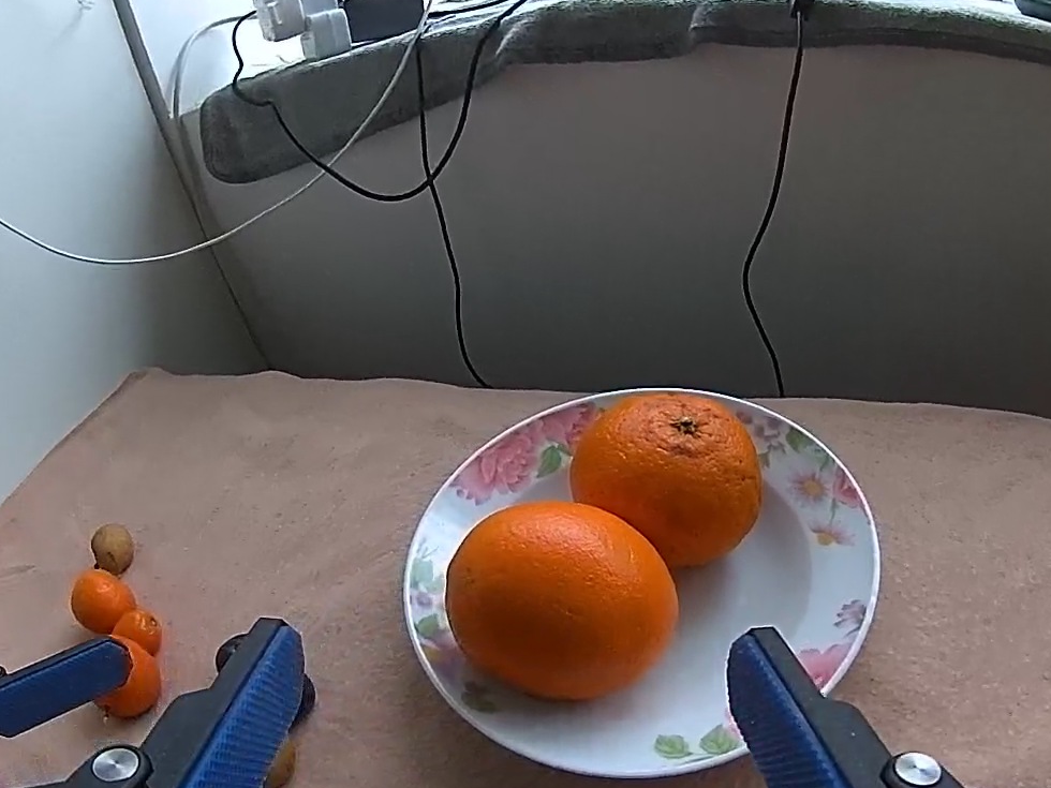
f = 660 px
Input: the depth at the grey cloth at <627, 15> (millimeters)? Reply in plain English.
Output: From where the picture was taken, the grey cloth at <627, 15> is about 334 mm away.
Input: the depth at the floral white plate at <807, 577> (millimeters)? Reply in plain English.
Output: From where the picture was taken, the floral white plate at <807, 577> is about 225 mm away.
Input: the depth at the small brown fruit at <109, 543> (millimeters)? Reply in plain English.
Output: From where the picture was taken, the small brown fruit at <109, 543> is about 327 mm away.
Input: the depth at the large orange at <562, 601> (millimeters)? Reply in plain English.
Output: From where the picture was taken, the large orange at <562, 601> is about 188 mm away.
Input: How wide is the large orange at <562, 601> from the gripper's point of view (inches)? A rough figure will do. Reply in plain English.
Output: The large orange at <562, 601> measures 3 in across.
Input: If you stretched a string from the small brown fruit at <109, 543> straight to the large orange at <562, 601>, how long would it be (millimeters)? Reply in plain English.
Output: The small brown fruit at <109, 543> and the large orange at <562, 601> are 282 mm apart.
